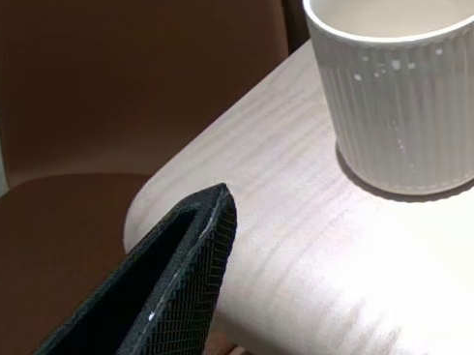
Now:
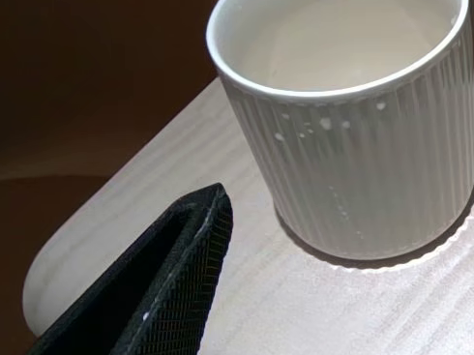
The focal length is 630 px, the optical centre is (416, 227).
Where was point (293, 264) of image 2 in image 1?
[353, 199]
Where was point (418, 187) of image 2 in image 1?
[461, 128]
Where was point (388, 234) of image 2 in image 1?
[435, 170]
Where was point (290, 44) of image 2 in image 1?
[359, 20]
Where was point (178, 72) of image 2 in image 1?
[232, 74]
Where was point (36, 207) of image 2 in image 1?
[94, 196]
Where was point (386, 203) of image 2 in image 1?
[436, 140]
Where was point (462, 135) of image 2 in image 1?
out of view
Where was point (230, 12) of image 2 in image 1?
out of view
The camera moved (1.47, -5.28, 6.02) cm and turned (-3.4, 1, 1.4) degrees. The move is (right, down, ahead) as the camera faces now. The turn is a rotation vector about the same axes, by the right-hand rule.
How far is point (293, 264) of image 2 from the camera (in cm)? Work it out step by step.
In image 1: (353, 199)
Lens distortion: small
With the camera's turn undone = (353, 199) rotated by (3.4, -1, -1.4) degrees = (340, 163)
Parallax in y = 163 − 264 = -101 px
Pixels from centre = 163 − 227 = -64 px
Depth = (focal length × move down − pixels from centre × move ahead) ÷ parallax = (630 × (-5.28) − (-64) × 6.02) ÷ (-101) = (-3326.4 − (-385.28)) ÷ (-101) = -2941.12 ÷ (-101) = 29.1 cm
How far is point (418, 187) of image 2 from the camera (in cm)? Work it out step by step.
In image 1: (461, 128)
Lens distortion: small
With the camera's turn undone = (461, 128) rotated by (3.4, -1, -1.4) degrees = (447, 88)
Parallax in y = 88 − 187 = -99 px
Pixels from centre = 88 − 227 = -139 px
Depth = (focal length × move down − pixels from centre × move ahead) ÷ parallax = (630 × (-5.28) − (-139) × 6.02) ÷ (-99) = (-3326.4 − (-836.78)) ÷ (-99) = -2489.62 ÷ (-99) = 25.1 cm
